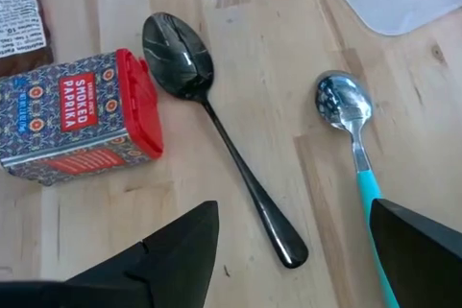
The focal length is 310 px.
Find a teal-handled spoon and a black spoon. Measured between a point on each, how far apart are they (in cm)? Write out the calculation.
Teal-handled spoon: pixel (343, 98), depth ≈ 22.2 cm
Black spoon: pixel (179, 59), depth ≈ 21.8 cm
Difference in the image plane ≈ 11.9 cm
Depth difference = 22.2 - 21.8 = 0.4 cm
Straight-line distance = √(difference in the image plane² + depth difference²) = √(11.9² + 0.4²) = 11.9 cm
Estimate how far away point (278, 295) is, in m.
0.19
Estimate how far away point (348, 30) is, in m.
0.25
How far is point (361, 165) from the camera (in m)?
0.21
